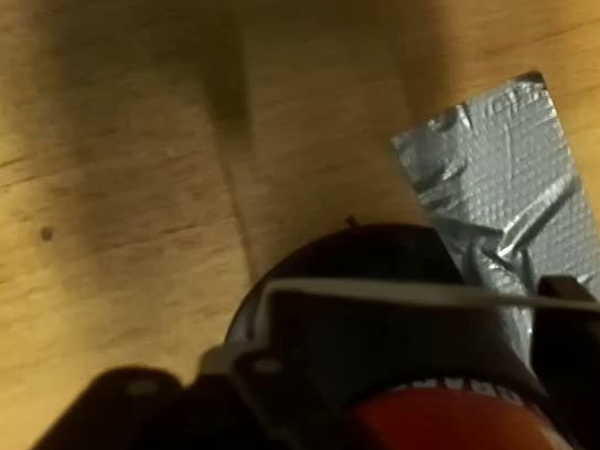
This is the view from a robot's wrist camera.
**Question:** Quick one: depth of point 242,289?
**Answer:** 9.9 in

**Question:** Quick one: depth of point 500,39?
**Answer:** 9.2 in

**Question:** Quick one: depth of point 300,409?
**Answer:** 4.3 in

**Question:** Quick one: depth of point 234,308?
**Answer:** 10.0 in

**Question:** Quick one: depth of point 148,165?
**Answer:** 9.3 in

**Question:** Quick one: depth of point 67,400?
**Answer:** 10.1 in

